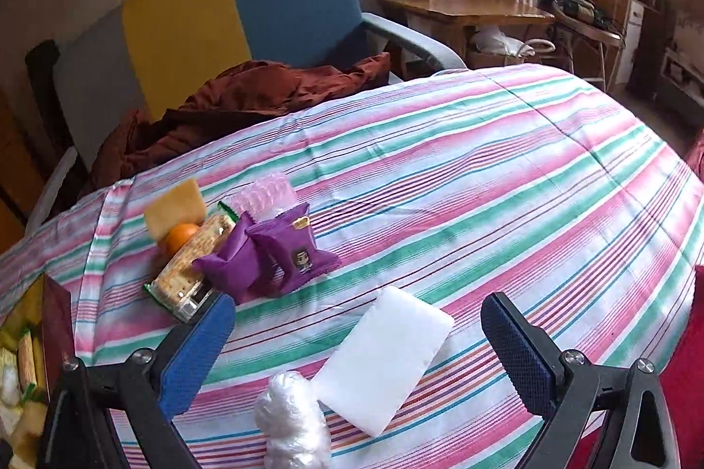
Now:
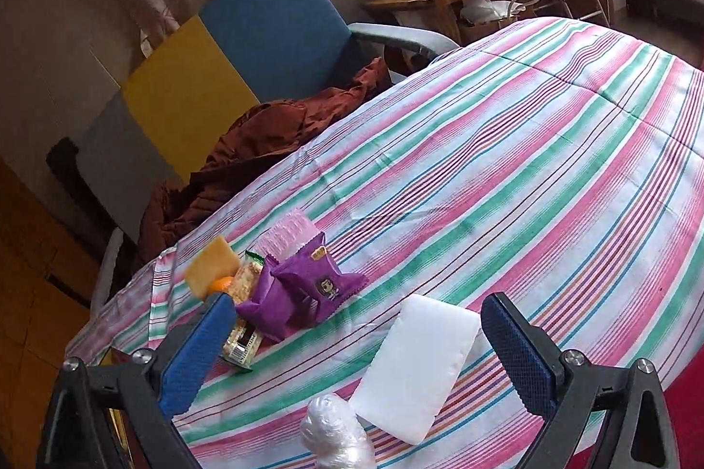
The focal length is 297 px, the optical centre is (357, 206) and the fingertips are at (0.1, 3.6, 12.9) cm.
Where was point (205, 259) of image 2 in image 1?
[174, 199]
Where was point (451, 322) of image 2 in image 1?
[425, 320]
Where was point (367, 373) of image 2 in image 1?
[333, 356]
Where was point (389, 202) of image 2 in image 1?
[375, 191]
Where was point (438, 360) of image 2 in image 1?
[408, 355]
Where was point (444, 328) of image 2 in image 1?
[417, 325]
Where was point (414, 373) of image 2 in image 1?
[384, 363]
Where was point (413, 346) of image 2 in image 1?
[384, 337]
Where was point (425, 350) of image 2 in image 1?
[397, 343]
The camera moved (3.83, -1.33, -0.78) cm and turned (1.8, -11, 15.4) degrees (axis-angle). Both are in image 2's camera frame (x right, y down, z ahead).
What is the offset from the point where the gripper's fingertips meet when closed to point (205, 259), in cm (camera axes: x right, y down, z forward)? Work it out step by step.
In image 1: (174, 199)
Lens distortion: too large to triangulate
Depth ≈ 28.4 cm
Right of the camera ≈ -16.2 cm
Down from the camera ≈ 5.6 cm
Offset = (right, down, depth) - fingertips = (-16.2, 5.6, 28.4) - (0.1, 3.6, 12.9) = (-16.3, 2.0, 15.5) cm
Between the fingers? no
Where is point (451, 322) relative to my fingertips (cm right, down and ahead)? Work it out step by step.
In image 1: (425, 320)
Lens distortion: small
Corrected for the turn = (425, 320) rotated by (-1.8, 11, -15.4) degrees = (522, 308)
Parallax in x = 522 - 451 = 71 px
Pixels from centre = 522 - 357 = 165 px
Depth = (focal length * move right - pixels from centre * move ahead) / parallax = (297 * 3.83 - 165 * (-0.78)) / 71 = (1137.51 - (-128.7)) / 71 = 1266.21 / 71 = 17.8 cm
Right of the camera ≈ 6.2 cm
Down from the camera ≈ 7.7 cm
Offset = (right, down, depth) - fingertips = (6.2, 7.7, 17.8) - (0.1, 3.6, 12.9) = (6.1, 4.1, 4.9) cm
Between the fingers? no
